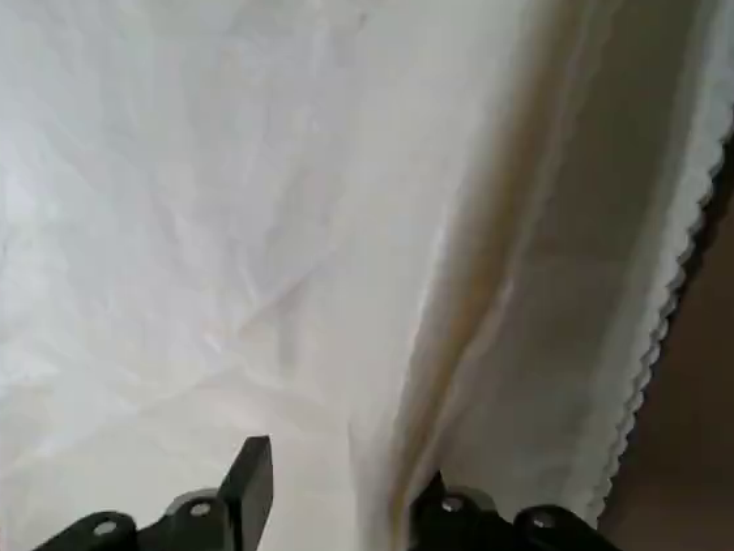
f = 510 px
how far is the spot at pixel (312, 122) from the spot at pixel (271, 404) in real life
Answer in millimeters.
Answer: 117 mm
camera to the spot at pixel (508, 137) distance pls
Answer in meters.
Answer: 0.140 m
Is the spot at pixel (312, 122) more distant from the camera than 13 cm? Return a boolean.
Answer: true
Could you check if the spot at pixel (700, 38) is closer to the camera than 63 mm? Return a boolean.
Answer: false
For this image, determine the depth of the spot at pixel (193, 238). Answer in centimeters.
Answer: 21.6 cm
